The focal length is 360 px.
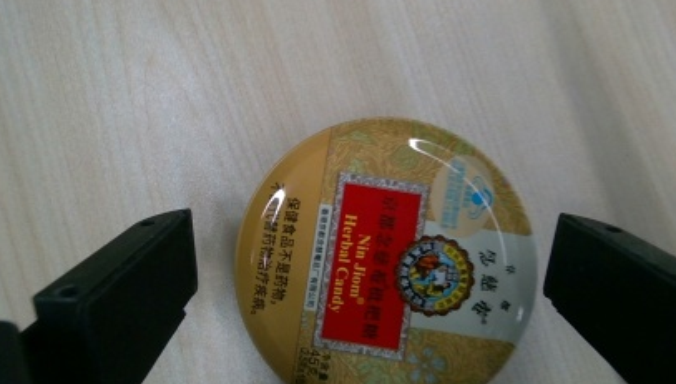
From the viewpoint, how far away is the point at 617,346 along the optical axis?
0.070 metres

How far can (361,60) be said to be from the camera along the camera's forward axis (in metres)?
0.110

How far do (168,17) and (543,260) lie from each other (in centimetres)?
13.6

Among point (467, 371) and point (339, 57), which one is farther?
point (339, 57)

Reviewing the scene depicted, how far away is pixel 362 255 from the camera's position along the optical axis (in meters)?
0.083

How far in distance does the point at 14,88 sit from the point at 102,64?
0.092 ft

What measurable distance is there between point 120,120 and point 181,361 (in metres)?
0.075

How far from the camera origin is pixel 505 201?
0.275ft

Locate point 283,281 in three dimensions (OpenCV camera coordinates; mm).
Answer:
(-13, 21, 83)

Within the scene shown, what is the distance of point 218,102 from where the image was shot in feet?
0.358

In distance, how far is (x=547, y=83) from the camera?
11.0 cm

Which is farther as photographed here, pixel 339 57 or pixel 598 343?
pixel 339 57

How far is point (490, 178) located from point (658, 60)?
0.251 feet

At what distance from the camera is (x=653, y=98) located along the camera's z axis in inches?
4.32

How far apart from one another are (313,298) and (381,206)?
26mm

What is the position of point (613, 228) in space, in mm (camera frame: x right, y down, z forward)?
(58, 8, 77)

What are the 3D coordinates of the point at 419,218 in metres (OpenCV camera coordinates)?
(0.019, 0.006, 0.084)

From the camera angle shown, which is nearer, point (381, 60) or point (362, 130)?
point (362, 130)

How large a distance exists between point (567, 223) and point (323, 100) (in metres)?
0.071

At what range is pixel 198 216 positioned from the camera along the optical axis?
0.352 ft

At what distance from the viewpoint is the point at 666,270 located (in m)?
0.062
